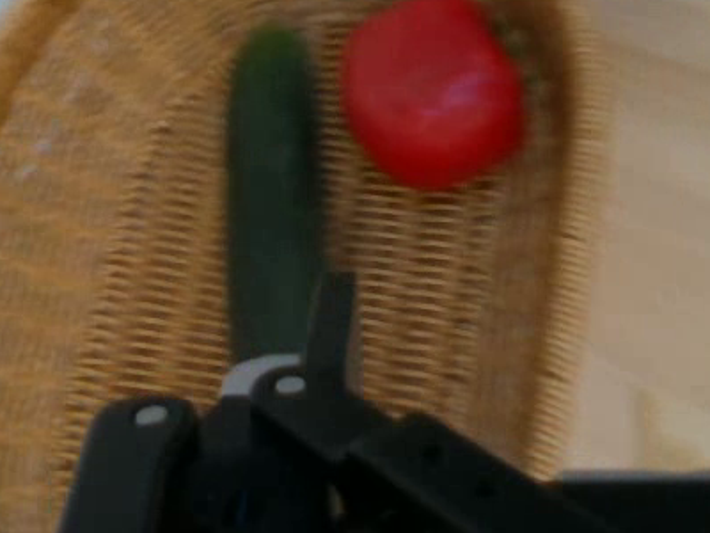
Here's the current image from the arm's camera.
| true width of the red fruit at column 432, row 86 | 6.4 cm. |
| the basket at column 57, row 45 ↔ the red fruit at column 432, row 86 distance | 17.4 cm. |
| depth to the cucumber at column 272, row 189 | 40.9 cm. |
